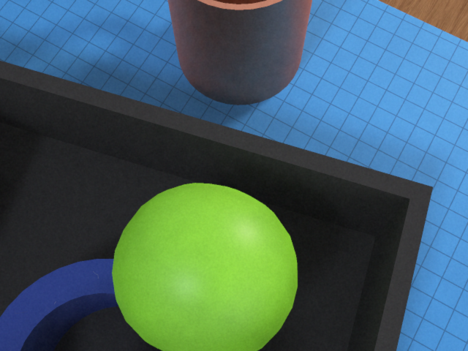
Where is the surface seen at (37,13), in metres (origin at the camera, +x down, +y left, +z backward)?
(-0.105, 0.127, -0.391)

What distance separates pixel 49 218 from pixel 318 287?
0.155 meters

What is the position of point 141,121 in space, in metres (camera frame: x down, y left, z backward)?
(-0.026, 0.044, -0.286)

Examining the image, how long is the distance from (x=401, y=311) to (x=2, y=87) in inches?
8.56

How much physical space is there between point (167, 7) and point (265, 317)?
0.241 m

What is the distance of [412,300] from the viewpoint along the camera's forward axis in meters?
0.329

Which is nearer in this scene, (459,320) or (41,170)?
(459,320)

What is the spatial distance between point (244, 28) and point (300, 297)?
14.5 centimetres

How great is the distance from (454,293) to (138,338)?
172 mm

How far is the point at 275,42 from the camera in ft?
1.017

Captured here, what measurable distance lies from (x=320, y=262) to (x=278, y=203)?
39 millimetres

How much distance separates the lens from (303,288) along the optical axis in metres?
0.329

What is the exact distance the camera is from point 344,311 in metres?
0.325

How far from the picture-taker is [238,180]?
1.060 ft

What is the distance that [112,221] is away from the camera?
0.342 meters

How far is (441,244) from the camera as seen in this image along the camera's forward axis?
1.114 feet

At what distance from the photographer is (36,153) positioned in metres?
0.356

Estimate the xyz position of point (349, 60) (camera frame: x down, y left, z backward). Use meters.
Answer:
(-0.072, -0.072, -0.378)

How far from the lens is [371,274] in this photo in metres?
0.314
